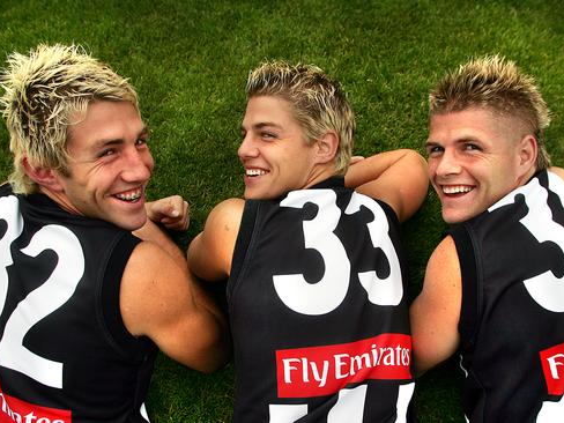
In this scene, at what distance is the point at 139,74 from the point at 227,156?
39.7 inches

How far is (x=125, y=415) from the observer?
7.82 ft

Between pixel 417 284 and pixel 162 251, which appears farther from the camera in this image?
pixel 417 284

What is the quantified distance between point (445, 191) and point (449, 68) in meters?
1.62

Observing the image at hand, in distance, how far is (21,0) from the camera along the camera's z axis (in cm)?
458

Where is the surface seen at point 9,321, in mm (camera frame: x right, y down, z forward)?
(-1082, 439, 2169)

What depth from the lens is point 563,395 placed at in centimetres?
209

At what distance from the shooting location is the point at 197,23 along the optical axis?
4.20 m

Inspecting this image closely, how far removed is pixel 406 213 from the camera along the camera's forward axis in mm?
3097

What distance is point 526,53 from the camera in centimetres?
388

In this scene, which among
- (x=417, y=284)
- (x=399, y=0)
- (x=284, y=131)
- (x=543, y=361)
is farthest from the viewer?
(x=399, y=0)

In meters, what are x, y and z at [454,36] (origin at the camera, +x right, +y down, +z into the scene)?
(1.29, -1.30, 3.98)

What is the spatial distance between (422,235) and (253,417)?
5.36ft

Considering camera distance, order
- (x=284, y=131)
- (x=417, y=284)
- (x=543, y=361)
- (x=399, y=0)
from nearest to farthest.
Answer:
(x=543, y=361) → (x=284, y=131) → (x=417, y=284) → (x=399, y=0)

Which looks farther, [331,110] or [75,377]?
[331,110]

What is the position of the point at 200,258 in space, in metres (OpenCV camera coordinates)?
(-0.41, 0.24, 2.72)

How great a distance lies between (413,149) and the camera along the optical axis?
11.7ft

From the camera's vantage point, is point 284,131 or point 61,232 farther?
point 284,131

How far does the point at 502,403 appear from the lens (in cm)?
215

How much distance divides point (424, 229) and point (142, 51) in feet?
8.13

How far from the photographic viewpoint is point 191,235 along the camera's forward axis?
341 cm

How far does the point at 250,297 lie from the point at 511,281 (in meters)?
1.04

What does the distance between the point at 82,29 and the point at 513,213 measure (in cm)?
355
